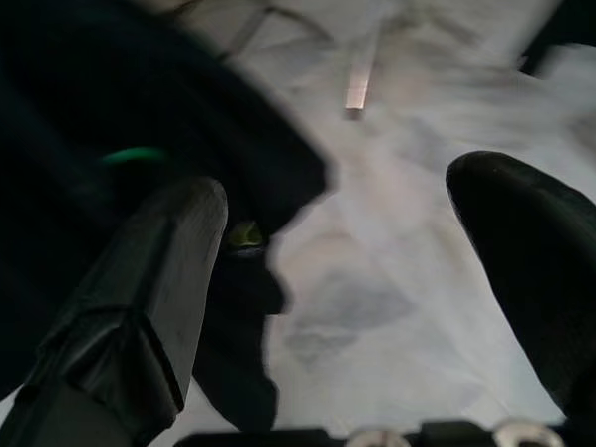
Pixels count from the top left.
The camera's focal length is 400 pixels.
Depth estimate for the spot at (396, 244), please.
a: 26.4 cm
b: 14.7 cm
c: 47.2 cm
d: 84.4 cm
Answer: d
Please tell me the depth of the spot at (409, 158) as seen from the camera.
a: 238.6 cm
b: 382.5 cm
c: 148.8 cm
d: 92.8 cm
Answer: d
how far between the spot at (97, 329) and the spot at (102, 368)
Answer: 0.6 cm.
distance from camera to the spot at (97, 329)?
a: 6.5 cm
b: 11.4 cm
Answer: a
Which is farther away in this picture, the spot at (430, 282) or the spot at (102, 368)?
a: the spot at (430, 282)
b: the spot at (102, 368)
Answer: a
